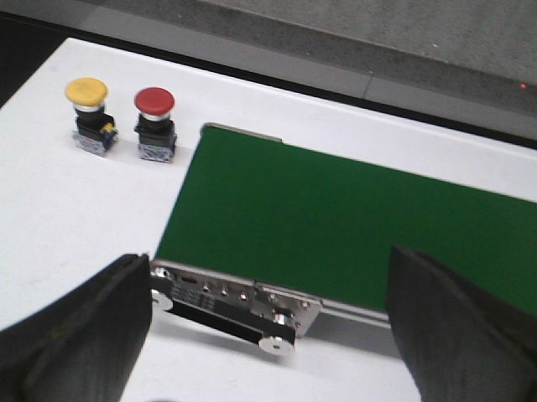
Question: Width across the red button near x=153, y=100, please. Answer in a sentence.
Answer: I'd put it at 4 centimeters.

